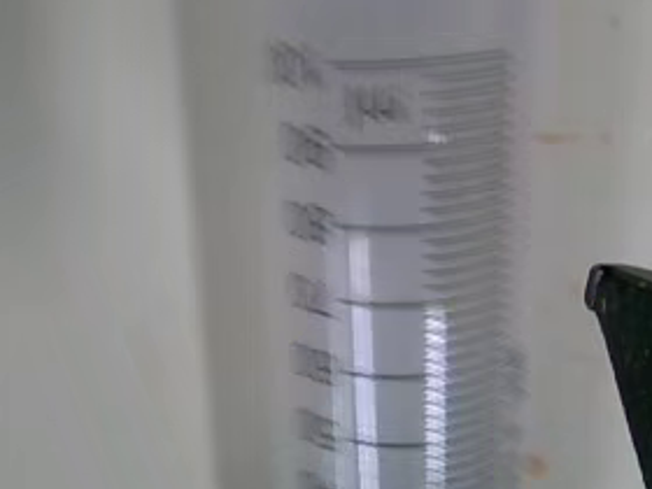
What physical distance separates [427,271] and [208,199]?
46 mm

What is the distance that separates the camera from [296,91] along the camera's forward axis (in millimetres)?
127

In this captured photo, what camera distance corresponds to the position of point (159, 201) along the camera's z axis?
154mm

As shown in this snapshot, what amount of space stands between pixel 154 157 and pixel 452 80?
0.177 ft

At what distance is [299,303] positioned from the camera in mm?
136

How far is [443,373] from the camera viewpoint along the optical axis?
129 millimetres

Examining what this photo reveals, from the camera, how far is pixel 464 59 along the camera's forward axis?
4.87 inches

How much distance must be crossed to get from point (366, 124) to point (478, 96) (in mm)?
16

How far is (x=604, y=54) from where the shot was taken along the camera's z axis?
0.147m

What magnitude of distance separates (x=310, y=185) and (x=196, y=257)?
39 mm

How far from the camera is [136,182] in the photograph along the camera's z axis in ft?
0.501

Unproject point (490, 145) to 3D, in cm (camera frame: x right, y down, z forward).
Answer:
(2.1, -1.3, 12.6)

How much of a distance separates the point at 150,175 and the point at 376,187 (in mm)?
47

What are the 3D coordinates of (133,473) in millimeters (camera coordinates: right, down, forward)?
(-35, 42, 167)

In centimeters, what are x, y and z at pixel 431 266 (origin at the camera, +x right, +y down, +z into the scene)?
(1.4, 0.3, 12.5)

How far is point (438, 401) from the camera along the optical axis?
13.0 centimetres

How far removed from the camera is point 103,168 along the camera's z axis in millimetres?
152
